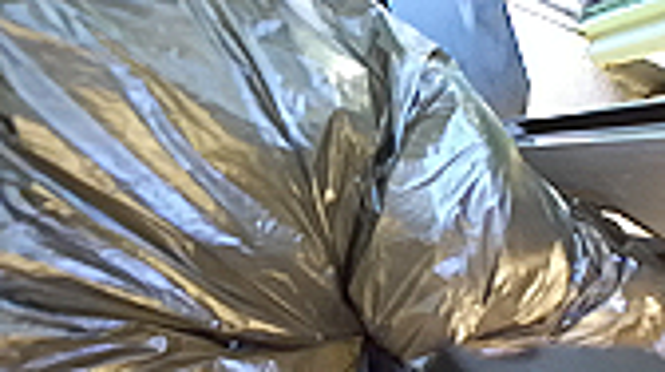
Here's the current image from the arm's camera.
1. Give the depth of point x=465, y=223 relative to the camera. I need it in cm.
The camera is 11.9 cm from point x=465, y=223.
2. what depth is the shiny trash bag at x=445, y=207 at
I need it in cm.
That's 11.8 cm.
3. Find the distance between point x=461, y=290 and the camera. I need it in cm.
Estimated at 11.7 cm.
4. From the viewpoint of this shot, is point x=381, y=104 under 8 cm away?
No
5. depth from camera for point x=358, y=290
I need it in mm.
Point x=358, y=290 sits about 121 mm away.
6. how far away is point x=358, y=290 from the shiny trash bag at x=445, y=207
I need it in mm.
Around 40 mm.
